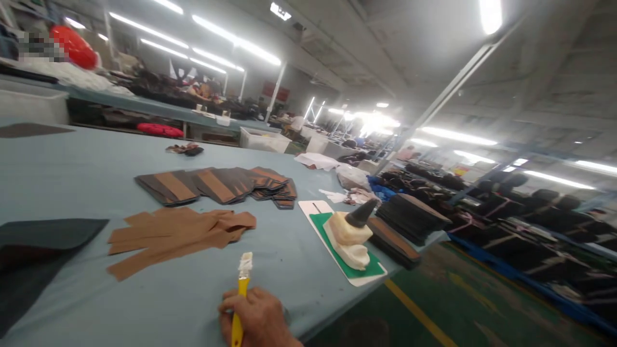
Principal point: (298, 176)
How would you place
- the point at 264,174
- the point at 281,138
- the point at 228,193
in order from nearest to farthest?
the point at 228,193
the point at 264,174
the point at 281,138

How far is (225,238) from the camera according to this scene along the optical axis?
1.359ft

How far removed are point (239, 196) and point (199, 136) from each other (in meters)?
2.816

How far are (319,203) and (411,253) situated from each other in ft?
1.327

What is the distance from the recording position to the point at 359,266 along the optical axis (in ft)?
1.434

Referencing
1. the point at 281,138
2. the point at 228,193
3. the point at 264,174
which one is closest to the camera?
the point at 228,193

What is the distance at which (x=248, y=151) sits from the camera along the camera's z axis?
44.37 inches

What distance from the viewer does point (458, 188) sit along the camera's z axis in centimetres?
296.4

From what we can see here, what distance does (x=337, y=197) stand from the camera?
854 millimetres

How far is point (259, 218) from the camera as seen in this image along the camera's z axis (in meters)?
0.543

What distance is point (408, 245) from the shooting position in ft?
1.833

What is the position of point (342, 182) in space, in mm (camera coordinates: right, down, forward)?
(301, 57, 1047)

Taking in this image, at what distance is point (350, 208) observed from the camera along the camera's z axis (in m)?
0.801

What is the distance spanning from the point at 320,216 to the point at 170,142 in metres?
1.024

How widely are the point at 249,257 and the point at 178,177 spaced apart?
19.32 inches

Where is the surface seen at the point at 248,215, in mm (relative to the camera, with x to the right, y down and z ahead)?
(-175, 182, 527)

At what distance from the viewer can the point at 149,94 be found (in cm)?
191.7

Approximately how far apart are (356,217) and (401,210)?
0.392 metres

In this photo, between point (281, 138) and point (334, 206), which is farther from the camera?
point (281, 138)

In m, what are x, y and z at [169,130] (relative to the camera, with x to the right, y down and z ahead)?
(-1.453, -0.671, 1.718)

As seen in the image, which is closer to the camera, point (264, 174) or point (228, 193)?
point (228, 193)

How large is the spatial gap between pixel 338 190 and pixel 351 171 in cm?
23.1
